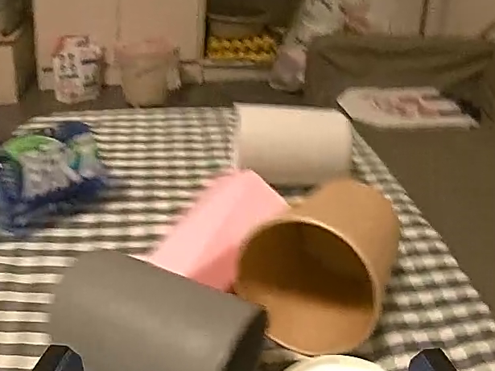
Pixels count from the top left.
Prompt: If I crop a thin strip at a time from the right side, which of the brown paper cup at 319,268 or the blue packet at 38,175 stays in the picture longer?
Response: the blue packet

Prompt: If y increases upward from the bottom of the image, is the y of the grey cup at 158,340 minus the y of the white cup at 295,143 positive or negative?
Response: negative

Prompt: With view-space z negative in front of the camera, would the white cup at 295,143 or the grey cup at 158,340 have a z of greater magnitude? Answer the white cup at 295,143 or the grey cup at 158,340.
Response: the white cup

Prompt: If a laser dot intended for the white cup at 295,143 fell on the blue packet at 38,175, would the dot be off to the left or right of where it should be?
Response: left

